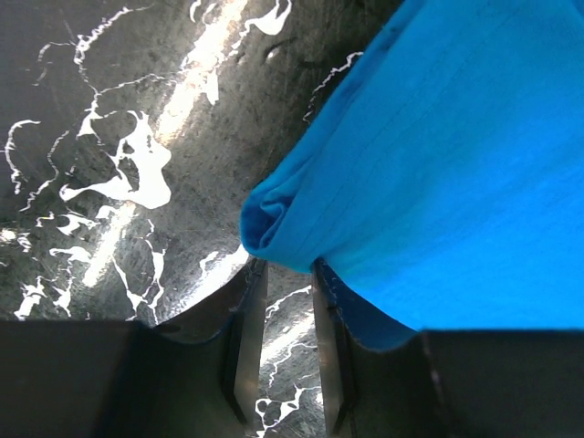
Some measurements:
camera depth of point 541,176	4.6 inches.
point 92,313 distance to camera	7.5 inches.
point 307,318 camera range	6.7 inches.
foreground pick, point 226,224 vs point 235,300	Point 235,300.
